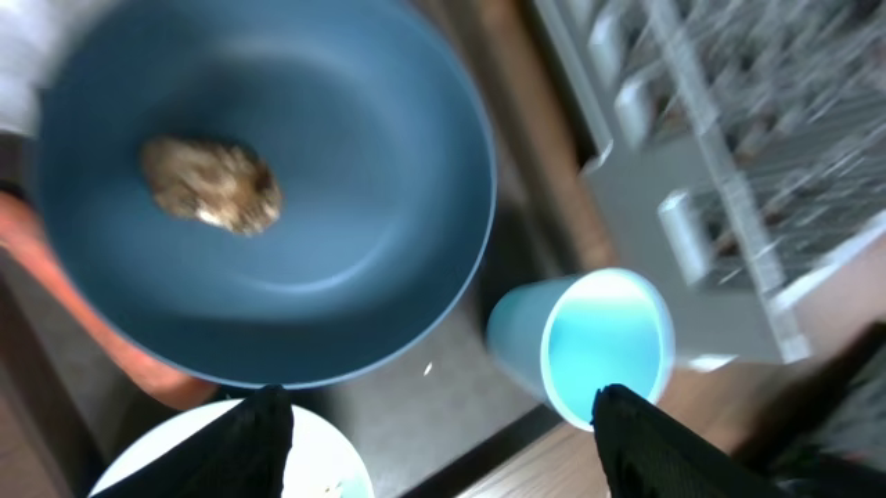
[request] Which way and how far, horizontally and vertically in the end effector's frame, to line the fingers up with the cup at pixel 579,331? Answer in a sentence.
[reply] In the tool frame, pointing the fingers straight at the cup at pixel 579,331 calls for a shift of 7.9 centimeters right and 8.9 centimeters down.
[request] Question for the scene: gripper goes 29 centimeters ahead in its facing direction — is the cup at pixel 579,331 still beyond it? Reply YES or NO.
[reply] NO
